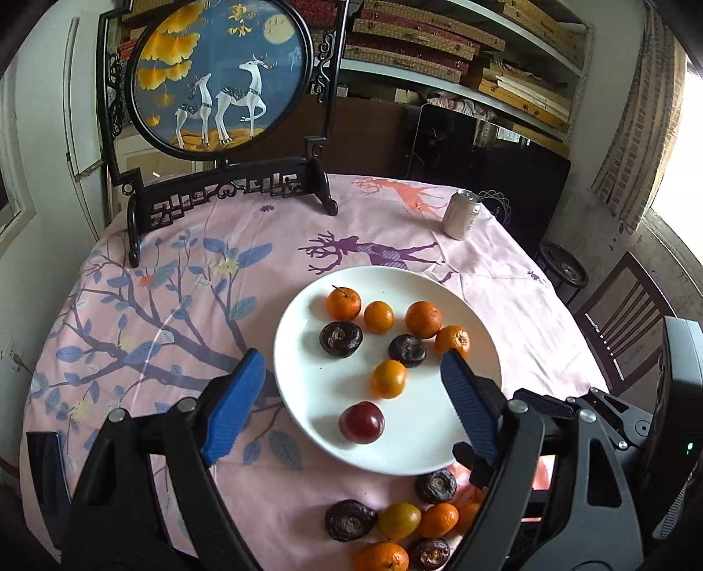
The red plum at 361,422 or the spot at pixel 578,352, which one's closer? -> The red plum at 361,422
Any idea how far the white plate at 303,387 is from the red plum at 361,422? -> Approximately 2.8 inches
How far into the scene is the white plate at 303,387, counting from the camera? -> Approximately 9.5 inches
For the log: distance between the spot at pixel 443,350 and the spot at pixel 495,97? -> Approximately 48.6 inches
